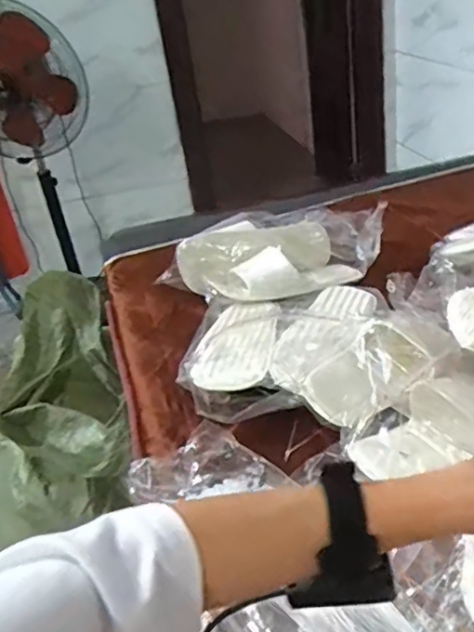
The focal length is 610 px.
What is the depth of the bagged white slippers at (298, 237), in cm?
96.7
